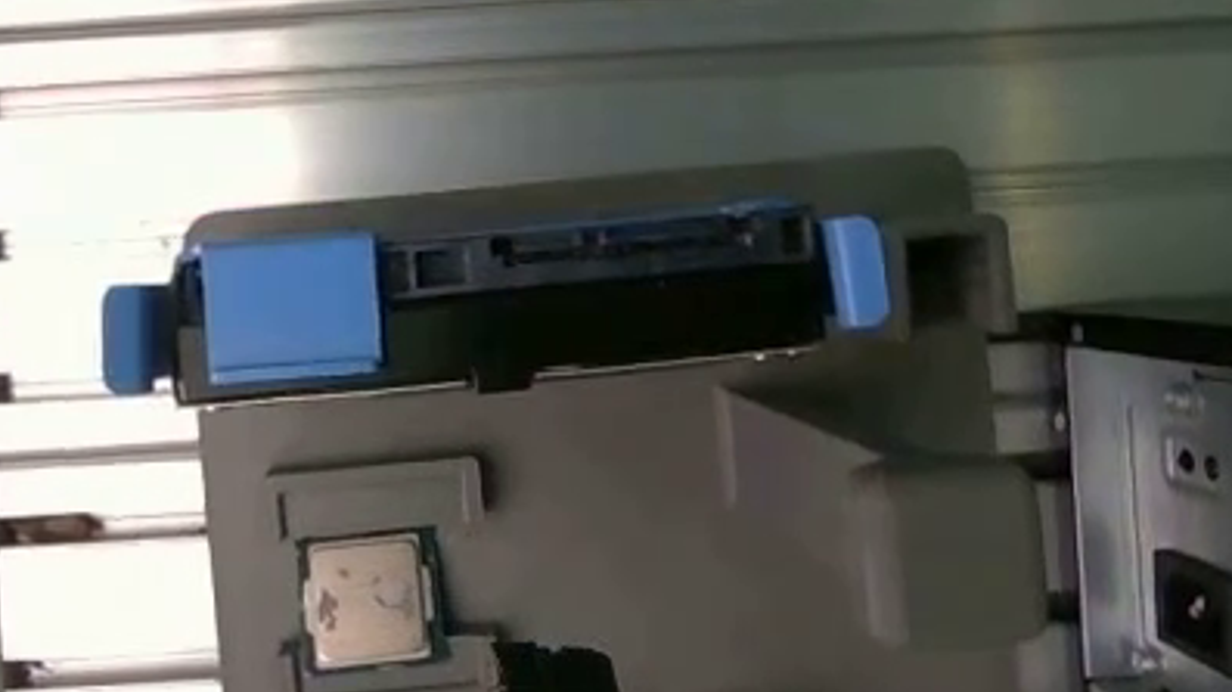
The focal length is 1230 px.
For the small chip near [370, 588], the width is 3 centimetres.
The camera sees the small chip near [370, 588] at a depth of 33 centimetres.
